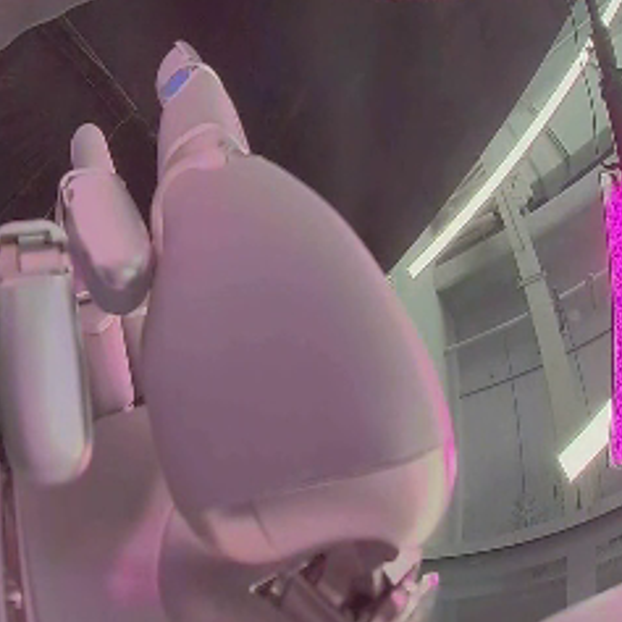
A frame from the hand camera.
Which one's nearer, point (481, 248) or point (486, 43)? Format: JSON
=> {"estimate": "point (486, 43)"}
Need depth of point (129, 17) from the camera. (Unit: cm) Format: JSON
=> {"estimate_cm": 71.2}
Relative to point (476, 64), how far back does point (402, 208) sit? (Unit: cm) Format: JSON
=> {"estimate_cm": 25.7}
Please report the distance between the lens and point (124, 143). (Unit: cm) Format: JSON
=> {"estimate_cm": 83.9}
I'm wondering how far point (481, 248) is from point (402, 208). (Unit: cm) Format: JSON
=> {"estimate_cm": 207.4}
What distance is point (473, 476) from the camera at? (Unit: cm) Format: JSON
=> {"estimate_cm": 283.8}
